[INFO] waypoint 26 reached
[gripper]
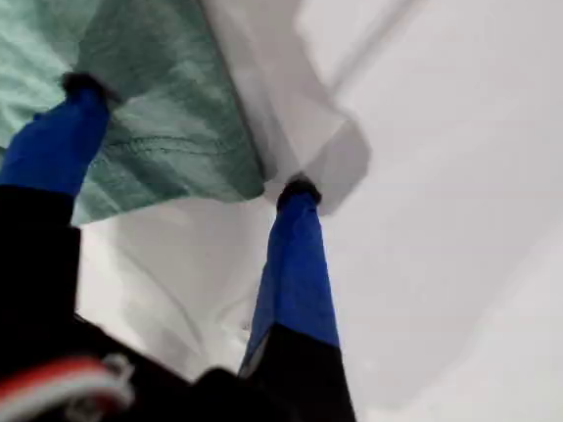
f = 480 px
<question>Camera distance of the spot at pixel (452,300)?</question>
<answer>20.1 centimeters</answer>
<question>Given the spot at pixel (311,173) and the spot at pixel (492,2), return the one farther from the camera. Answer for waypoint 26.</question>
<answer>the spot at pixel (311,173)</answer>
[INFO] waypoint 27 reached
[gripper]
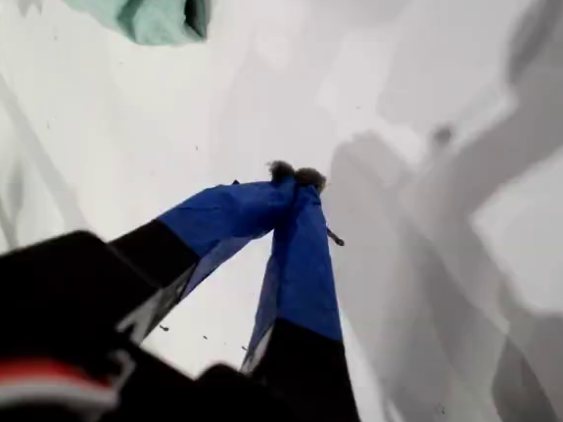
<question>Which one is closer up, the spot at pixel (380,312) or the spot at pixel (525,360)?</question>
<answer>the spot at pixel (525,360)</answer>
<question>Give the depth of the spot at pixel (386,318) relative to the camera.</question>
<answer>19.2 centimeters</answer>
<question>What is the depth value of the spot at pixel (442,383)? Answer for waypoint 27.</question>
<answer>18.1 centimeters</answer>
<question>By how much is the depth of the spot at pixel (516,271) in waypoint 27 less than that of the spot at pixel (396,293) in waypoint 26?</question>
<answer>4.7 centimeters</answer>
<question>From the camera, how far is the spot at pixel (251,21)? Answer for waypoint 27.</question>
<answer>22.9 centimeters</answer>
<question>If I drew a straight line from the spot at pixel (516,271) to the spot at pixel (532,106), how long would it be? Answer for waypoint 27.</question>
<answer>5.3 centimeters</answer>
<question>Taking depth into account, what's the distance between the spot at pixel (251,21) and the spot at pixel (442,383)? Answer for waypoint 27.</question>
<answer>17.8 centimeters</answer>
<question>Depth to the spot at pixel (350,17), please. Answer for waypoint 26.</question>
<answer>13.1 centimeters</answer>
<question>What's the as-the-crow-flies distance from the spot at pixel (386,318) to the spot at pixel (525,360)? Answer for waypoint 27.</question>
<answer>5.1 centimeters</answer>
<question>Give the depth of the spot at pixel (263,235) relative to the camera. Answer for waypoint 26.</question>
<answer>19.8 centimeters</answer>
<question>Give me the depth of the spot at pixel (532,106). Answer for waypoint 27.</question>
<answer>15.0 centimeters</answer>
